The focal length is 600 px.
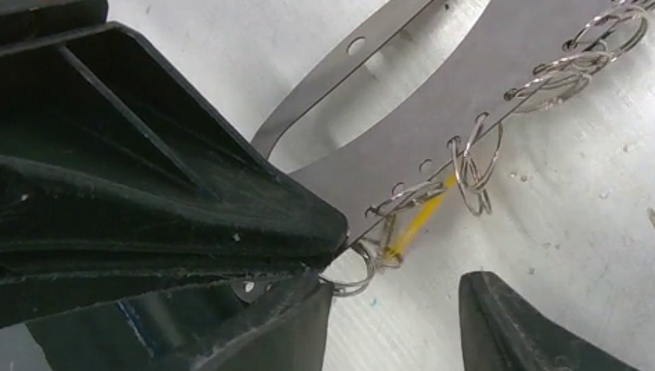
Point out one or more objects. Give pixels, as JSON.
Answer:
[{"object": "keyring", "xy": [540, 26]}, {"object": "thin yellow tag", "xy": [416, 223]}]

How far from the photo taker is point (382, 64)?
0.227 m

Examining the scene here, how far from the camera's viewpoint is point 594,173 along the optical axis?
19.1 cm

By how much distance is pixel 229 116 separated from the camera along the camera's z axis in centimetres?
26.6

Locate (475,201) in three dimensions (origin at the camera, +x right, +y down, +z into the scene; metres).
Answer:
(0.053, 0.006, 0.209)

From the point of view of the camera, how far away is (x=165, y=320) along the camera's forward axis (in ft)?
0.975

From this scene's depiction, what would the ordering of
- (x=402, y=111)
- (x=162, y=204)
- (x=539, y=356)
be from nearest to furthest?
(x=539, y=356) → (x=162, y=204) → (x=402, y=111)

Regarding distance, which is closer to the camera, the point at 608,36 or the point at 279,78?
the point at 608,36

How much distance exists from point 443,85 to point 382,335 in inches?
4.24

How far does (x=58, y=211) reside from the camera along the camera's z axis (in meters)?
0.120

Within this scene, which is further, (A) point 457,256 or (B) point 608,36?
(A) point 457,256

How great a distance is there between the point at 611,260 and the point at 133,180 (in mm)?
149

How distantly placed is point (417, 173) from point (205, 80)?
13.8cm

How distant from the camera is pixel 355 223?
167mm

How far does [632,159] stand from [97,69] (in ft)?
0.520

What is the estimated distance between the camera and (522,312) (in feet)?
0.344

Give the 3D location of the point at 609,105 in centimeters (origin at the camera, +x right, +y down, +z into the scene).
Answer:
(9.2, -2.6, 18.6)

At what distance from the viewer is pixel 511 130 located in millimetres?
204
